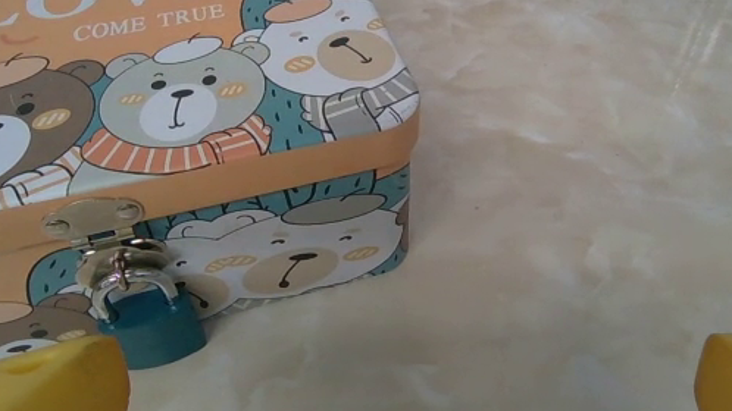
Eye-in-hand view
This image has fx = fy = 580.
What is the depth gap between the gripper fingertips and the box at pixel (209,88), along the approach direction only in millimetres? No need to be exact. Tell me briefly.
81 mm more.

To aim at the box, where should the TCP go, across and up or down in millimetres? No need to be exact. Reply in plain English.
Needs 56 mm to the left and 18 mm up to point at the box.

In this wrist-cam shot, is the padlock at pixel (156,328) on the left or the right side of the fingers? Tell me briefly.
I'd say left.

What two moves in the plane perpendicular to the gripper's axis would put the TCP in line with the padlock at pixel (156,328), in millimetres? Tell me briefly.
You'd move 73 mm to the left and 46 mm down.

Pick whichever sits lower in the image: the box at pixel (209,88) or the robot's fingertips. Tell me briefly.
The robot's fingertips are lower in the image.

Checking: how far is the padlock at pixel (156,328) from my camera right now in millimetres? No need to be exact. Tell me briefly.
Around 164 mm.

